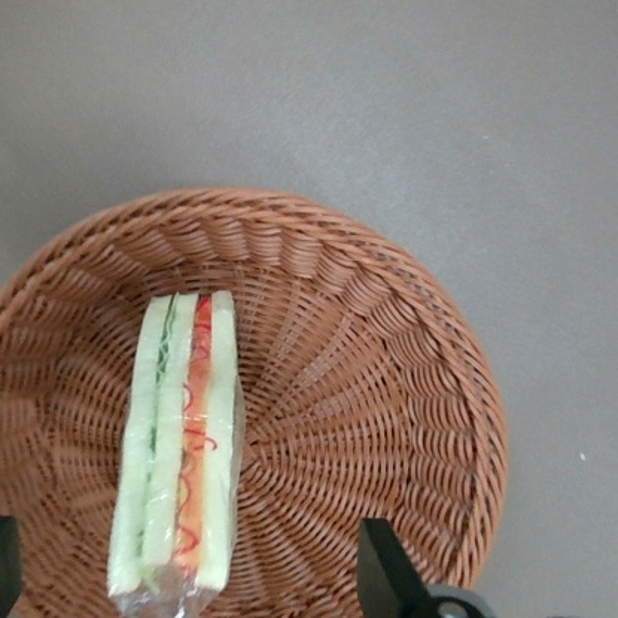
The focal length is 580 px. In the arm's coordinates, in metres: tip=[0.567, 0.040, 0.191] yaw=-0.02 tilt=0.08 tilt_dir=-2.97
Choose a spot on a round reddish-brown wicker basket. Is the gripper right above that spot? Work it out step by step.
Round reddish-brown wicker basket: at (381, 425)
Going straight down, the gripper lands at: (227, 412)
Gap right in the image ≈ 0.084 m
Gap up in the image ≈ -0.027 m
Image right, in the arm's axes = (cos(yaw), sin(yaw)) = (cos(-0.02), sin(-0.02)) = (1.000, -0.020)
Image up, in the arm's axes = (-sin(yaw), cos(yaw)) = (0.020, 1.000)
Move = gap right * image right + gap up * image up = 0.084 * (1.000, -0.020) + (-0.027) * (0.020, 1.000) = (0.083, -0.029) m
Target = tip + move = (0.567, 0.040) + (0.083, -0.029) = (0.650, 0.011) m
Length of the move = sqrt(0.083^2 + (-0.029)^2) = 0.088 m
Lined up (within 0.02 m)? 0.088 >= 0.02, so no
